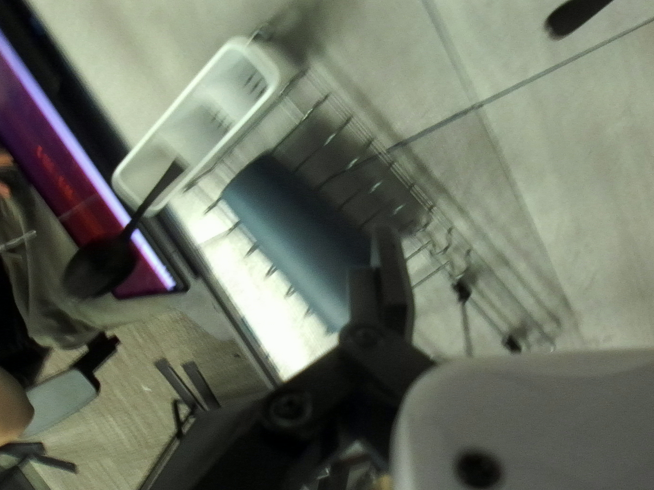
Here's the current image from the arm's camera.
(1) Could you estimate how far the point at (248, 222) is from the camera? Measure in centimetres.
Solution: 39.9 centimetres from the camera.
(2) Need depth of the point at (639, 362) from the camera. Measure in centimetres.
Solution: The depth is 8.2 centimetres.
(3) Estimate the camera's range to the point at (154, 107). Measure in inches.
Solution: It's 18.2 inches away.
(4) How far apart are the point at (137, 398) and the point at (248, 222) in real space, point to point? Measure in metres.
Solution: My estimate is 1.704 metres.
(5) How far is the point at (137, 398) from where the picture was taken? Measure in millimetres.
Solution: 1859 millimetres or so.
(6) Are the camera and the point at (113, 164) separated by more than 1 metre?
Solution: no
